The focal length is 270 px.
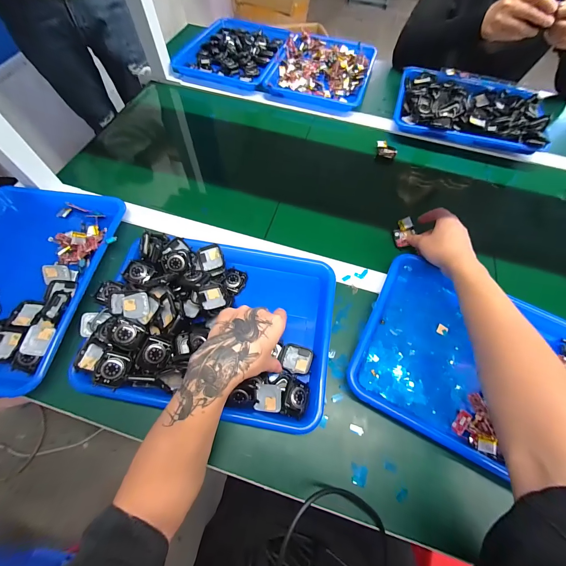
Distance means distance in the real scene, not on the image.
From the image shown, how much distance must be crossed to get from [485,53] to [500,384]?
0.930 metres

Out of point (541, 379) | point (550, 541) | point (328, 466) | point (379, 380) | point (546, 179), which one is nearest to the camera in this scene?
point (550, 541)

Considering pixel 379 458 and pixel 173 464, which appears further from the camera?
pixel 379 458

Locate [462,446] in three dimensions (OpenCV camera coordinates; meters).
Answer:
(0.225, 0.205, 0.340)

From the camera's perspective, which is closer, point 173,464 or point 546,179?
point 173,464

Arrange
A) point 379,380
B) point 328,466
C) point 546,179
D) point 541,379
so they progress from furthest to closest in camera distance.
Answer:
point 546,179 → point 379,380 → point 328,466 → point 541,379

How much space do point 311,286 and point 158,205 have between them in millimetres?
858

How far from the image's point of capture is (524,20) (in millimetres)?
516

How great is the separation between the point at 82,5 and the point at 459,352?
3.850ft

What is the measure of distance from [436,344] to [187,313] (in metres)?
0.374

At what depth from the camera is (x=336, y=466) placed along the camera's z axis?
338 millimetres

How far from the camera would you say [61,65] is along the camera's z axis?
31.73 inches

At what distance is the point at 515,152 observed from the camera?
58.7cm

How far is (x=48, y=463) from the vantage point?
91.9 centimetres

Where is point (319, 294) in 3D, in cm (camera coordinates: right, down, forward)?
(5.8, 1.9, 43.7)

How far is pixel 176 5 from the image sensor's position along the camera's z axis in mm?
1427

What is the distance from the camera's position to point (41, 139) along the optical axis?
93.5 centimetres

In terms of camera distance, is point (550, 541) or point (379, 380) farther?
point (379, 380)

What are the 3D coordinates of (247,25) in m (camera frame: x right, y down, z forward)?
(-0.104, -0.761, 0.803)

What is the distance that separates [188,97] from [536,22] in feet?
2.504

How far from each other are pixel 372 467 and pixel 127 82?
3.978 feet

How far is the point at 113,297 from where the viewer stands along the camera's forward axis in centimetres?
38.0

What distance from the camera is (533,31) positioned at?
1.722 ft
